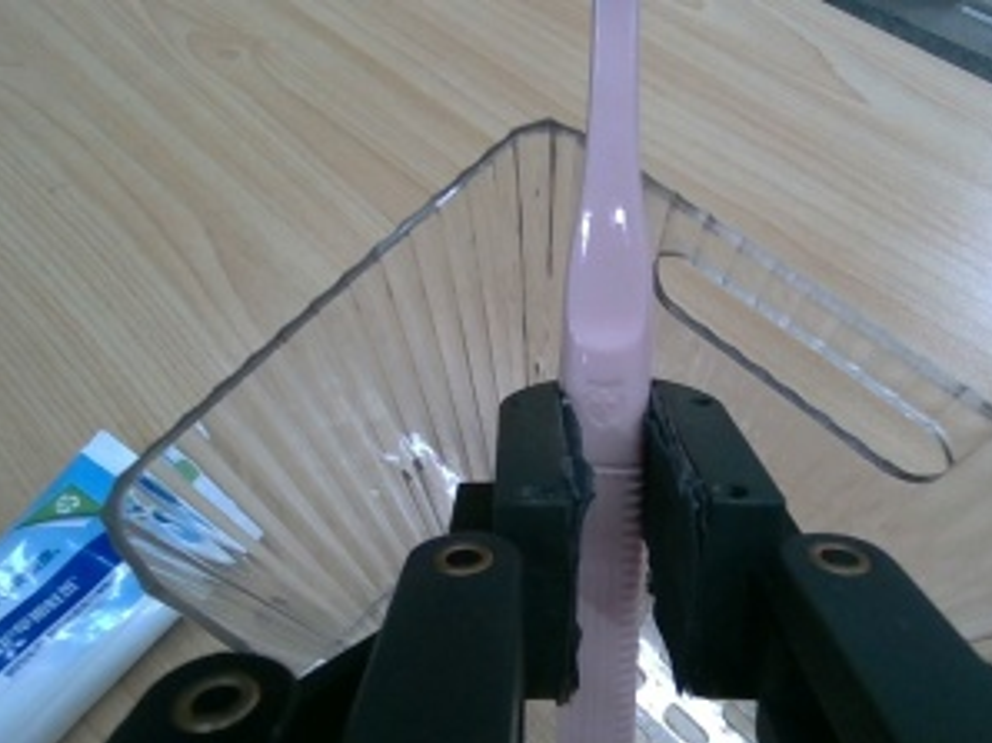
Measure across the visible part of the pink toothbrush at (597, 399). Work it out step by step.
Physical size ≈ 1.0 cm
Endpoints: (566, 398), (646, 401)
Size in pixels = √((646 − 566)² + (401 − 398)²) = 80 px
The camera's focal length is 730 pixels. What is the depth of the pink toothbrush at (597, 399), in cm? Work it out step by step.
Distance from the camera = focal length × physical size / size in pixels = 730 × 1.0 / 80 = 9.1 cm
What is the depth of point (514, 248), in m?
0.13
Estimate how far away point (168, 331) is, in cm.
23.6
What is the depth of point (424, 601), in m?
0.06
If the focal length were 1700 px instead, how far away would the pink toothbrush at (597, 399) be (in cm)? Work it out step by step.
Distance from the camera = focal length × physical size / size in pixels = 1700 × 1.0 / 80 = 21.2 cm
